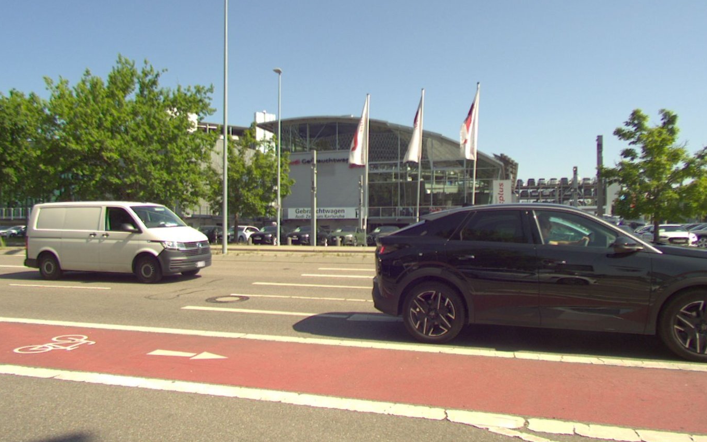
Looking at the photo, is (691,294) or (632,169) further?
(632,169)

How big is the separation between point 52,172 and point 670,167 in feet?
111

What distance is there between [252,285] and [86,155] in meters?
24.6

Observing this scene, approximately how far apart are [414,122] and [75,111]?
20804 mm

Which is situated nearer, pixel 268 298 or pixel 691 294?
pixel 691 294

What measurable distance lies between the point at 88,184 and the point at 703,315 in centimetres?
3531

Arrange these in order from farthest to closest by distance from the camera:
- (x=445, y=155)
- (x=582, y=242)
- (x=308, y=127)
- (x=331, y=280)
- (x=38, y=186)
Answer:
(x=445, y=155) > (x=308, y=127) > (x=38, y=186) > (x=331, y=280) > (x=582, y=242)

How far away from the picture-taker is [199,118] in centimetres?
3862

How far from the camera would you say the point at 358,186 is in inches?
1951

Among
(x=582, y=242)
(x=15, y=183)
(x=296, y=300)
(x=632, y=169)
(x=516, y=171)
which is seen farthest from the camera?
(x=516, y=171)

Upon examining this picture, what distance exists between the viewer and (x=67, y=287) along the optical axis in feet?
38.9

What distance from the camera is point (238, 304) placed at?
9263 millimetres

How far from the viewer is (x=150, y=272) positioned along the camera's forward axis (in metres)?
11.8

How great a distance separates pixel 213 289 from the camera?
11270 mm

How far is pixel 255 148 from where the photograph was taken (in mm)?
32760

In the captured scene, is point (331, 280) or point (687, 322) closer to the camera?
point (687, 322)

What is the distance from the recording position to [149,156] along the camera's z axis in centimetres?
3712

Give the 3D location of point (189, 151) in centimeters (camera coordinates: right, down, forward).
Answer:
(-1245, -516, 3869)

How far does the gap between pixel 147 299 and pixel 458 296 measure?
6334 millimetres

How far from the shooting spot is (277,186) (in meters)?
32.2

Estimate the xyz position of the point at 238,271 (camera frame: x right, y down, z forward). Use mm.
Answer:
(-3398, 1433, 15095)

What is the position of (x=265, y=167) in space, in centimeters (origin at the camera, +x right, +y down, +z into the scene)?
(-582, -337, 3368)

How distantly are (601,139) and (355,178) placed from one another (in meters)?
25.1
